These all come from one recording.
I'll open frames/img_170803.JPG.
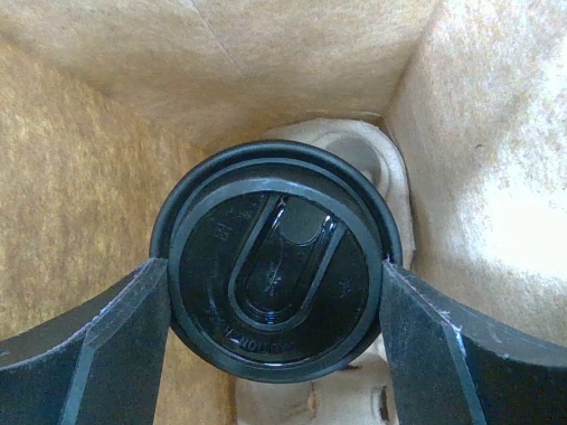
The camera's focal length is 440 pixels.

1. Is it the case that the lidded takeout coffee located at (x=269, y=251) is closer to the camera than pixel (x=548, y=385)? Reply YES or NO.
NO.
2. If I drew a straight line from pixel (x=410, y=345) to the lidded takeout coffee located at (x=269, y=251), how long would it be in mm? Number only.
53
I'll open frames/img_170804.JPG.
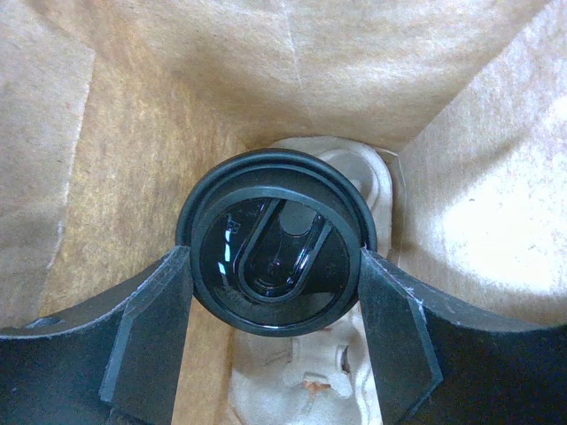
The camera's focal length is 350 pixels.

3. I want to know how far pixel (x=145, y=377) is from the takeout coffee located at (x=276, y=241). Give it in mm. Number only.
70
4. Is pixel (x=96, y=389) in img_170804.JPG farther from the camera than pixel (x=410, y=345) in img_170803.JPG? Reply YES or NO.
NO.
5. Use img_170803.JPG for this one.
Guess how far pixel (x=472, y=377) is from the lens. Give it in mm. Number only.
76
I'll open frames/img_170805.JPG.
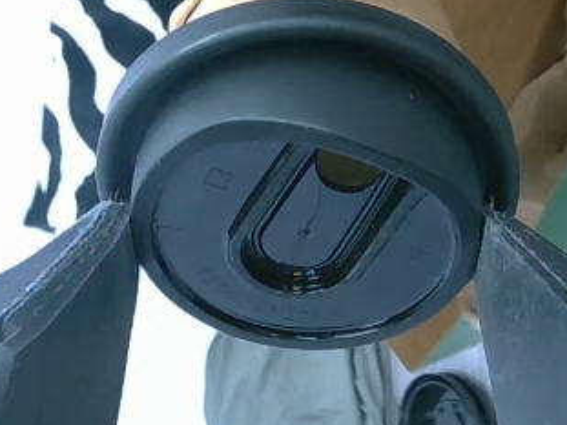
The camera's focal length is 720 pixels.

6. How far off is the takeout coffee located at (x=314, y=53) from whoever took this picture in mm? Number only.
127
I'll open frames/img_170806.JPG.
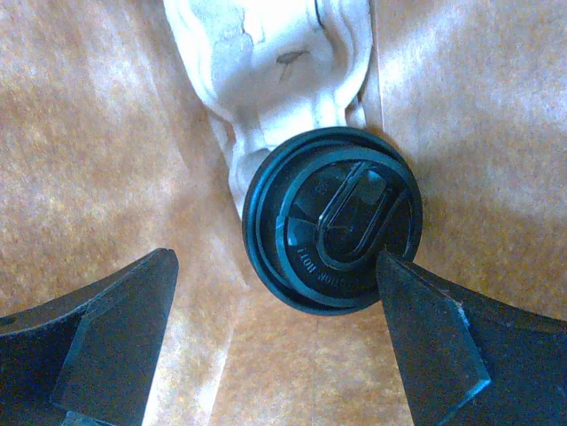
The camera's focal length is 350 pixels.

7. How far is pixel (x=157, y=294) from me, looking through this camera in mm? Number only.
127
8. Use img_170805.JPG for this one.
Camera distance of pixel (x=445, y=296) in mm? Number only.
150
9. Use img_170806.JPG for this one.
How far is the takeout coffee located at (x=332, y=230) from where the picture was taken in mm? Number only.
151
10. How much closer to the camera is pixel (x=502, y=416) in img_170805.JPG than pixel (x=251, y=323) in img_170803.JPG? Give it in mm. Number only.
28
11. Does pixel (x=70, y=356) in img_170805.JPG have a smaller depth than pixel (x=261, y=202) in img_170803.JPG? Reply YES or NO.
YES.
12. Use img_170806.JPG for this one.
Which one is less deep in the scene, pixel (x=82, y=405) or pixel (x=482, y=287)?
pixel (x=82, y=405)
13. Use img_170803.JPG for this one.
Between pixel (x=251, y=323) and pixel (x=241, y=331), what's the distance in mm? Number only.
5
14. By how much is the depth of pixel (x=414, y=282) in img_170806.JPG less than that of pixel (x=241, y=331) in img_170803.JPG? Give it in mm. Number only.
36
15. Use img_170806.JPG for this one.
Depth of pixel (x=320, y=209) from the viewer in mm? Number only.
148
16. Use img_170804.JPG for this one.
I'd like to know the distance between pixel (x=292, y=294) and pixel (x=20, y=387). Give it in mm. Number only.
103
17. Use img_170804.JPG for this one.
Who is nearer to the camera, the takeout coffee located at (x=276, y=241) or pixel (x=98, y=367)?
pixel (x=98, y=367)
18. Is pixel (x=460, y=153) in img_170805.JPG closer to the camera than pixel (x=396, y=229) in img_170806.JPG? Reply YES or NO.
YES.
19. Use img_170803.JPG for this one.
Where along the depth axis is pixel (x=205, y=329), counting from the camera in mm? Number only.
144
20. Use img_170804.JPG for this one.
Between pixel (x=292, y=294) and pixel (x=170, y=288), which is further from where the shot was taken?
pixel (x=292, y=294)
